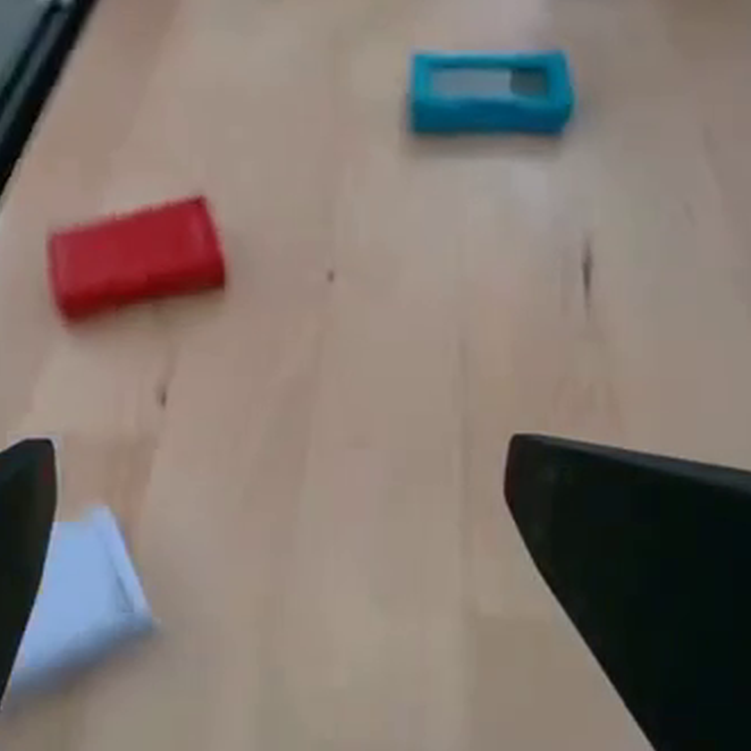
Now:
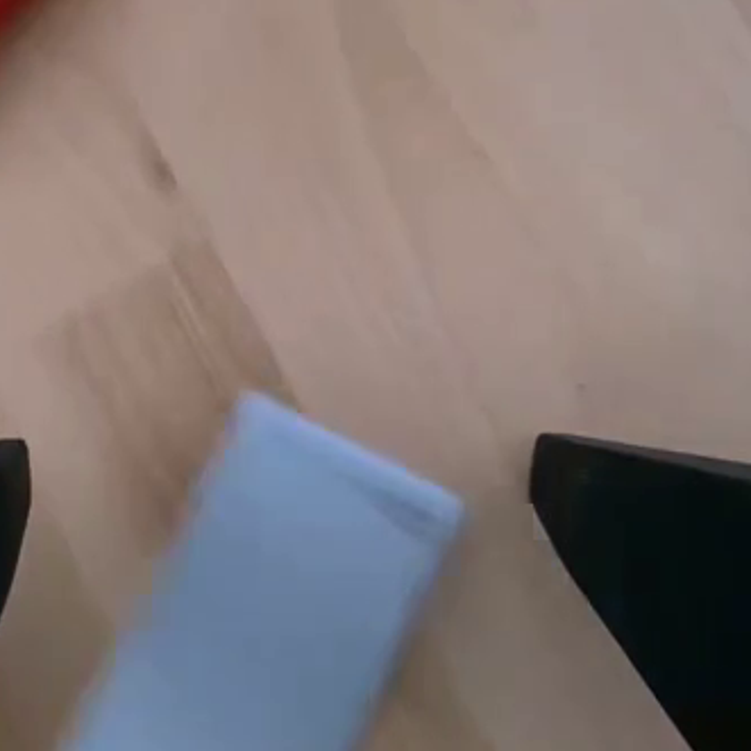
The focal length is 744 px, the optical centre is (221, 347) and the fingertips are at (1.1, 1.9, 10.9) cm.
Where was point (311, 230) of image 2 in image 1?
[203, 464]
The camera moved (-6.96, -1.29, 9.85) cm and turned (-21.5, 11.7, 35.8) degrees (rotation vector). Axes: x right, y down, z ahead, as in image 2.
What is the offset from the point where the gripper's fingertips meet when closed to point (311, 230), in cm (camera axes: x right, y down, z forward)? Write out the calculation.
In image 1: (203, 464)
Lens distortion: small
Corrected for the turn = (203, 464) rotated by (21.5, -11.7, -35.8) degrees = (43, 234)
Shift in x = 43 − 311 = -268 px
Pixels from centre = 43 − 221 = -178 px
Depth = (focal length × move right − pixels from centre × move ahead) ÷ shift = (744 × (-6.96) − (-178) × 9.85) ÷ (-268) = (-5178.24 − (-1753.3)) ÷ (-268) = -3424.94 ÷ (-268) = 12.8 cm
Right of the camera = (x − centre x) × depth ÷ focal length = (311 − 221) × 12.8 ÷ 744 = 1.5 cm
Down from the camera = (y − centre y) × depth ÷ focal length = (230 − 347) × 12.8 ÷ 744 = -2.0 cm
From the fingertips = (right, down, depth) − fingertips = (1.5, -2.0, 12.8) − (1.1, 1.9, 10.9) = (0.4, -3.9, 1.9) cm
Between the fingers? no
